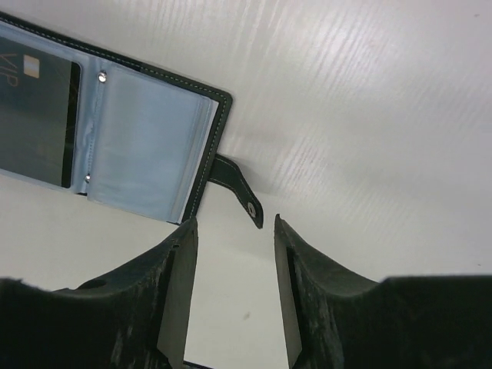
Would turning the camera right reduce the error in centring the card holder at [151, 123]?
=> no
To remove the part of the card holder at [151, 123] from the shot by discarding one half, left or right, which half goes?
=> left
